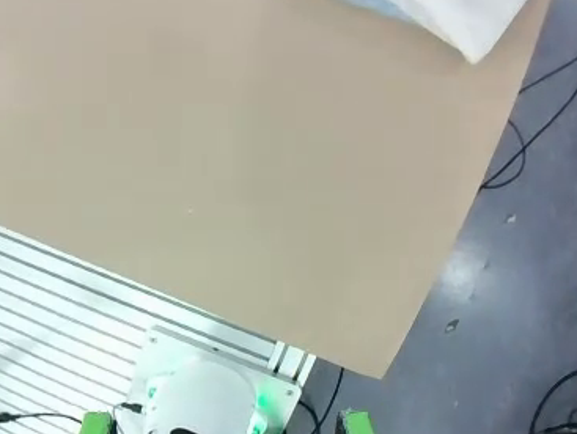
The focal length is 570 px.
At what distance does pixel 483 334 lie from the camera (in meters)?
1.539

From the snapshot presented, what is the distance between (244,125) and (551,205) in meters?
1.147

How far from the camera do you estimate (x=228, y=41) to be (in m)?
0.568

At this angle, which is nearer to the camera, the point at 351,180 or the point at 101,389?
the point at 351,180

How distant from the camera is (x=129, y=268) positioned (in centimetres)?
63.0

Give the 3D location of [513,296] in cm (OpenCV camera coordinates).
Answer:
(63.4, 20.4, 150.7)

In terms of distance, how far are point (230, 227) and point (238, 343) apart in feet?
0.795

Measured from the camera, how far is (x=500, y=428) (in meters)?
1.594

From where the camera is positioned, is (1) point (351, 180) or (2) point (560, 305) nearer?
(1) point (351, 180)

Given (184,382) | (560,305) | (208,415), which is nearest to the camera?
(208,415)

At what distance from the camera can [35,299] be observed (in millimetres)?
803

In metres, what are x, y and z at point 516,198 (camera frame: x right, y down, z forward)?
(0.611, -0.061, 1.451)

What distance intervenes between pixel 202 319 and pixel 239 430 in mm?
163

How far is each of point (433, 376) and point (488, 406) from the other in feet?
0.686

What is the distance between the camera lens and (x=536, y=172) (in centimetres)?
143.1

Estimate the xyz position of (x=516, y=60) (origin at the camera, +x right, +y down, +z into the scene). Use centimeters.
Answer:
(23.7, -16.5, 54.6)

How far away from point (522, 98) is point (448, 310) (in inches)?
23.98

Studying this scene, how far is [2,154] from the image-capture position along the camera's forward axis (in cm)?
61.3

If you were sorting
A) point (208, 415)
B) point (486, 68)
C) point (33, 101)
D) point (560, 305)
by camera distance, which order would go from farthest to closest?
point (560, 305)
point (208, 415)
point (33, 101)
point (486, 68)

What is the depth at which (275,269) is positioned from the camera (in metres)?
0.616

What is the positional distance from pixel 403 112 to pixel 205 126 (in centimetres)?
20.4

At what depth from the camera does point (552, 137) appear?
1.406 meters

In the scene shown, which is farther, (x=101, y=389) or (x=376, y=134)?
(x=101, y=389)
